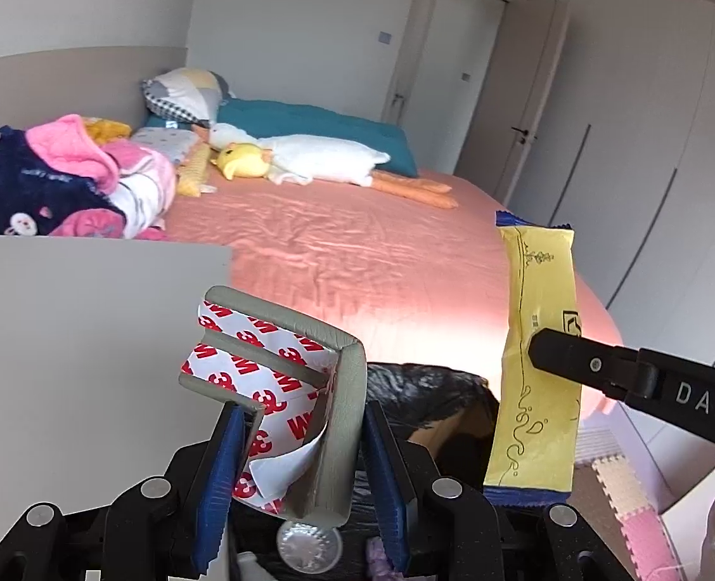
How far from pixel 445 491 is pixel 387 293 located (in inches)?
36.22

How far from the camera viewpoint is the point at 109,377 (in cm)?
22.5

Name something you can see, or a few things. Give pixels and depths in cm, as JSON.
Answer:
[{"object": "grey foam corner guard", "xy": [334, 406], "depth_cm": 10.9}, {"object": "wrapper", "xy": [535, 323], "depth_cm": 17.0}, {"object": "grey tabletop", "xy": [18, 316], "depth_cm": 23.3}, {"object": "black-lined trash bin", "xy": [430, 380], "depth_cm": 46.2}]

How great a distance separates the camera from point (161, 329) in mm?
279

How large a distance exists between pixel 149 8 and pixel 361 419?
1871 mm

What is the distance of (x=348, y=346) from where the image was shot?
126 mm

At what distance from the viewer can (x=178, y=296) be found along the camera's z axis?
318 millimetres

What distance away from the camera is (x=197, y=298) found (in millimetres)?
323

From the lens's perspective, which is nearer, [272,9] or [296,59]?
[272,9]

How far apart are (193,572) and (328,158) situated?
1.609m

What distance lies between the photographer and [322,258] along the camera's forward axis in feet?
3.426

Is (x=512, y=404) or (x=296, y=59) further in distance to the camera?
(x=296, y=59)

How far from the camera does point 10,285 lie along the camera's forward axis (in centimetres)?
25.8

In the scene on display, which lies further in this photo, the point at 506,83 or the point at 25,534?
the point at 506,83

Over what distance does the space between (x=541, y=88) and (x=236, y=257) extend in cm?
247.6

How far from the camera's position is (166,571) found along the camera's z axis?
5.4 cm

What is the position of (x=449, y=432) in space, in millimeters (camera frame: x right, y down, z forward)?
(133, 193, 510)

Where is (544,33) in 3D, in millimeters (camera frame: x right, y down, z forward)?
(1413, -1868, 2146)
